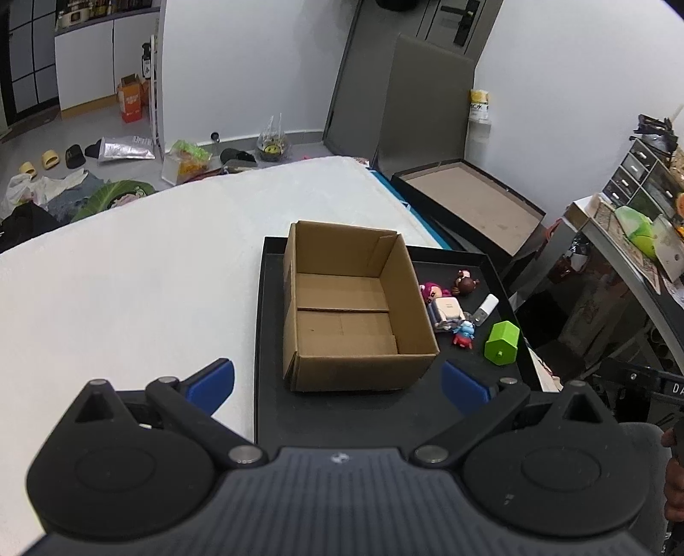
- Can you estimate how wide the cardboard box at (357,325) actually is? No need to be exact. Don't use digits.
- Seventeen centimetres.
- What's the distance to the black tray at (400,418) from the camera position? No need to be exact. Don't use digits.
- Thirty-eight centimetres.
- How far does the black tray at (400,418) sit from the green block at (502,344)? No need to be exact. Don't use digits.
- Twenty centimetres.
